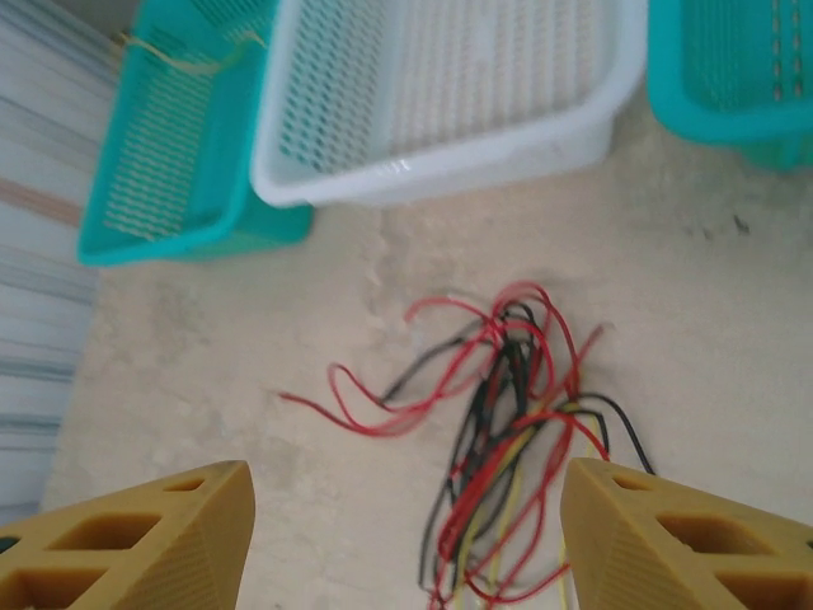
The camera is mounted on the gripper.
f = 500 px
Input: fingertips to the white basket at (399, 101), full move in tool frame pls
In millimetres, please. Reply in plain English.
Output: That's 9 millimetres to the left, 32 millimetres up and 405 millimetres forward.
